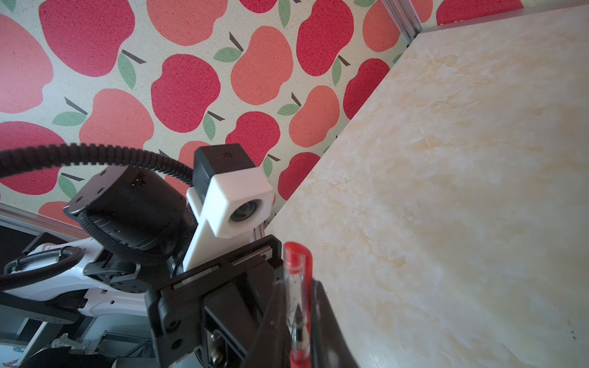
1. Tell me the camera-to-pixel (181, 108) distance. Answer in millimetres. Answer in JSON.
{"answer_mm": 533}
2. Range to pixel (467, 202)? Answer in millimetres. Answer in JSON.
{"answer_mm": 288}
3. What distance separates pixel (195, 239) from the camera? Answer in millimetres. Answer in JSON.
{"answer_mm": 130}
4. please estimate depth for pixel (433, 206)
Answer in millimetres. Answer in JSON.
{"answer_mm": 319}
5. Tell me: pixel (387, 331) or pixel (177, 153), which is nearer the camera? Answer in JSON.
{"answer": "pixel (387, 331)"}
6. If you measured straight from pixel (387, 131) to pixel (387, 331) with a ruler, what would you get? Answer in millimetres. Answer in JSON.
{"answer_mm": 361}
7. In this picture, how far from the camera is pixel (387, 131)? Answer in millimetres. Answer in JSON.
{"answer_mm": 473}
